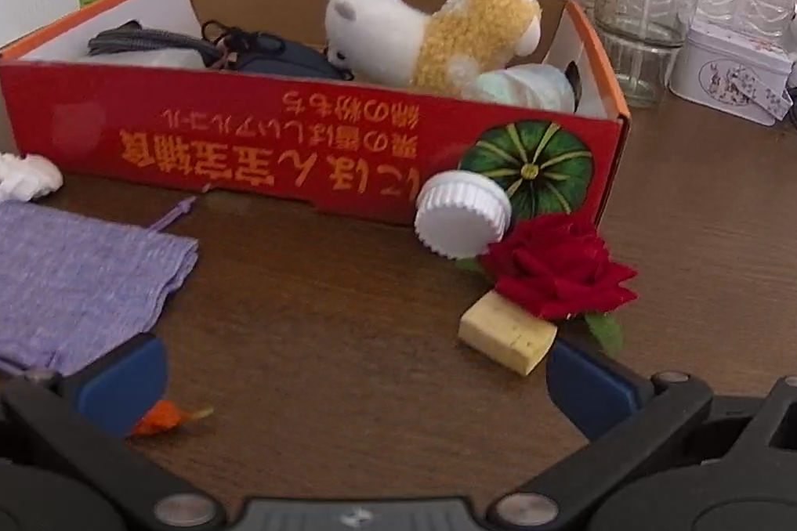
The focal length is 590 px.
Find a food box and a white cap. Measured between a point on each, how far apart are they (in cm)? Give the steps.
Food box: pixel (341, 146), depth ≈ 25.7 cm
White cap: pixel (463, 210), depth ≈ 23.5 cm
Difference in the image plane ≈ 5.7 cm
Depth difference = 25.7 − 23.5 = 2.2 cm
Distance = √(difference in the image plane² + depth difference²) = √(5.7² + 2.2²) = 6.1 cm
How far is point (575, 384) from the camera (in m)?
0.11
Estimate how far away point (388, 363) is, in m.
0.21
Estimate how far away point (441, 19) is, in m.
0.34
